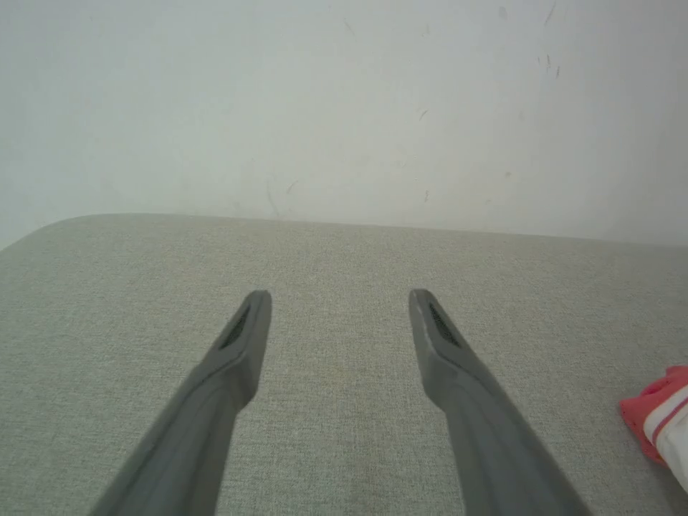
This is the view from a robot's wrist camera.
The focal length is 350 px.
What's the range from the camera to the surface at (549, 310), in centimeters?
31.0 cm
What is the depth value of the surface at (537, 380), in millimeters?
247 mm
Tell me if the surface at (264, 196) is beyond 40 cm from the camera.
Yes
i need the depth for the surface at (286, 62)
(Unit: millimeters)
496 mm
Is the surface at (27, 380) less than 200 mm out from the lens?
No
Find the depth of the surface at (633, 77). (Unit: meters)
0.479 m
